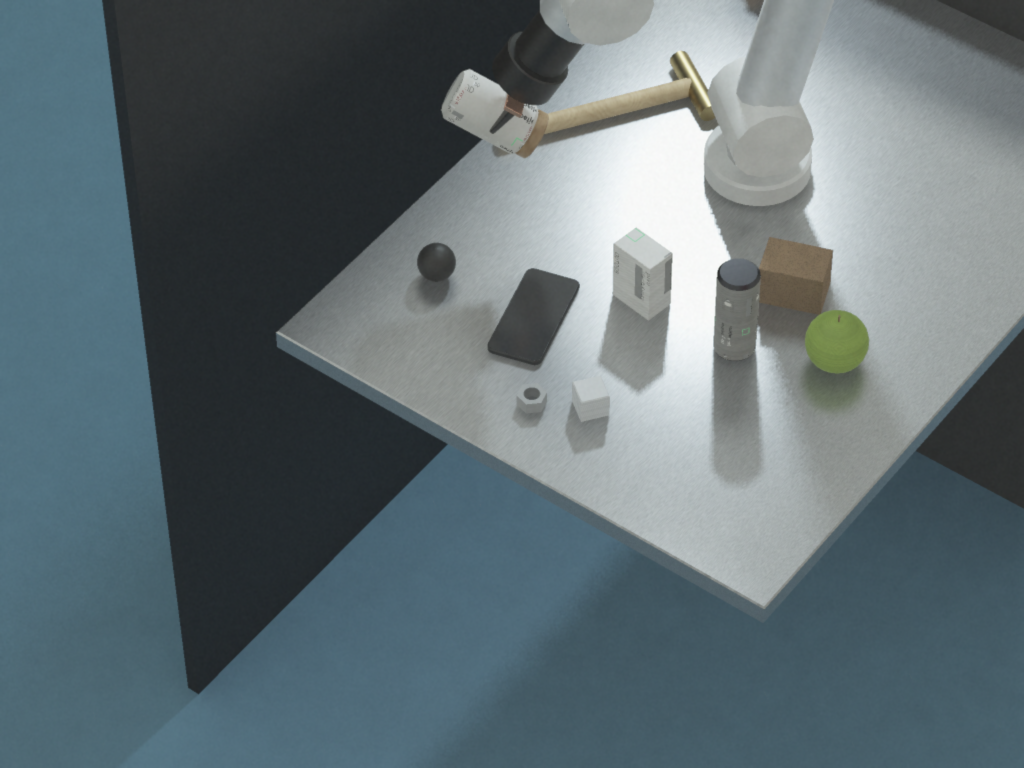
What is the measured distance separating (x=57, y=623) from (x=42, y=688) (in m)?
0.119

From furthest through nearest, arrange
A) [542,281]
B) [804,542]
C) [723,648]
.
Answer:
[723,648], [542,281], [804,542]

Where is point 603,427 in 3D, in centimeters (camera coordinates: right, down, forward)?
(11.0, 5.2, 431.6)

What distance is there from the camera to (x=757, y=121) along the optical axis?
175.54 inches

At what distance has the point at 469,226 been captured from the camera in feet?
14.895

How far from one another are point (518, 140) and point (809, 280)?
0.395m

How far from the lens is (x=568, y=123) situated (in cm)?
463.9

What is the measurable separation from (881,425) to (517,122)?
0.576 meters

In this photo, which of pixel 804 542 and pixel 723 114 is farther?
pixel 723 114

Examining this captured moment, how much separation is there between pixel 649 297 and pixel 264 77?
570 mm

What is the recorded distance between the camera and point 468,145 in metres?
5.079

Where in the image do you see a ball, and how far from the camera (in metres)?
(436, 262), 4.441 metres

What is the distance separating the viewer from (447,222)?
14.912 feet

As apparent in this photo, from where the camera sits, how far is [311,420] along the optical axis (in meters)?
5.068

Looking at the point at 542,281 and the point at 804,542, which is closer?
the point at 804,542

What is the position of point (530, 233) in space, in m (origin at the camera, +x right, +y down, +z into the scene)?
(0.023, -0.190, 4.531)

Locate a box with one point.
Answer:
(642, 273)

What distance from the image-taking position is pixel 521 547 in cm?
534.5

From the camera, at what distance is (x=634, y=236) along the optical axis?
439.8cm
